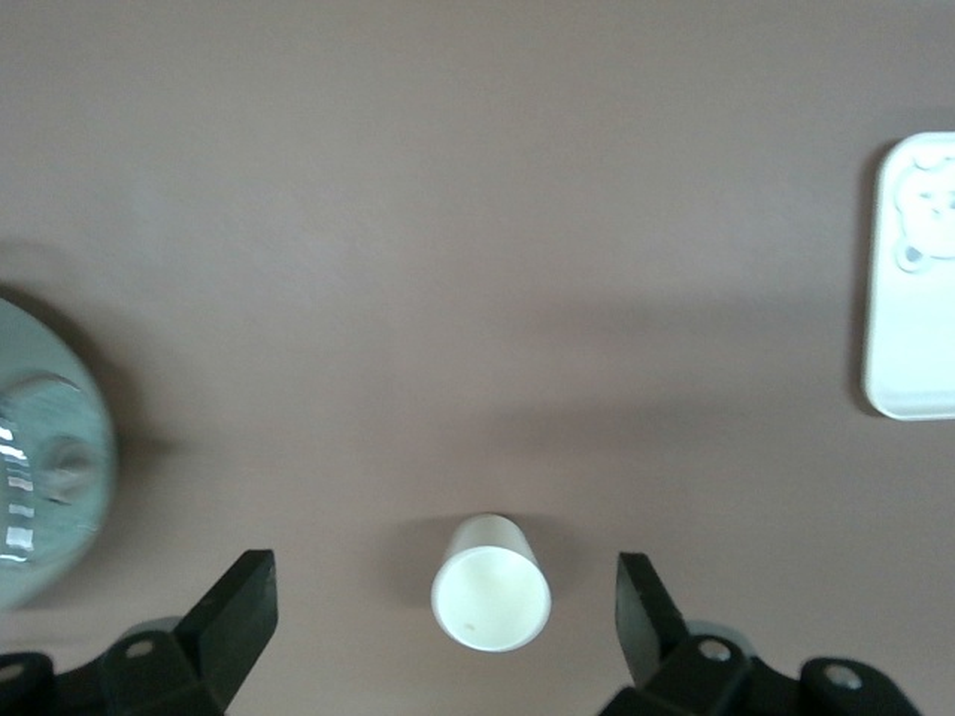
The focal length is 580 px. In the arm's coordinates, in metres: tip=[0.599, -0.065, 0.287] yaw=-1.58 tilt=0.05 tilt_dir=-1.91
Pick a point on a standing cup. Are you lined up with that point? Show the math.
Standing cup: at (491, 583)
Where the gripper would land: (451, 404)
Error right in the image ≈ 0.025 m
Error up in the image ≈ -0.112 m
Image right, in the arm's axes = (cos(yaw), sin(yaw)) = (cos(-1.58), sin(-1.58)) = (-0.009, -1.000)
Image up, in the arm's axes = (-sin(yaw), cos(yaw)) = (1.000, -0.009)
Move = error right × image right + error up × image up = 0.025 × (-0.009, -1.000) + (-0.112) × (1.000, -0.009) = (-0.112, -0.024) m
New position = tip + move = (0.599, -0.065) + (-0.112, -0.024) = (0.487, -0.089) m
Distance to move = √((-0.112)² + (-0.024)²) = 0.115 m
Lined up (within 0.02 m)? 0.115 ≥ 0.02, so no
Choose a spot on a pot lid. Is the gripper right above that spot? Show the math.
Pot lid: at (45, 464)
Where the gripper would land: (451, 404)
Error right in the image ≈ -0.251 m
Error up in the image ≈ -0.014 m
Image right, in the arm's axes = (cos(yaw), sin(yaw)) = (cos(-1.58), sin(-1.58)) = (-0.009, -1.000)
Image up, in the arm's axes = (-sin(yaw), cos(yaw)) = (1.000, -0.009)
Move = error right × image right + error up × image up = -0.251 × (-0.009, -1.000) + (-0.014) × (1.000, -0.009) = (-0.012, 0.251) m
New position = tip + move = (0.599, -0.065) + (-0.012, 0.251) = (0.587, 0.186) m
Distance to move = √((-0.012)² + 0.251²) = 0.251 m
Lined up (within 0.02 m)? 0.251 ≥ 0.02, so no
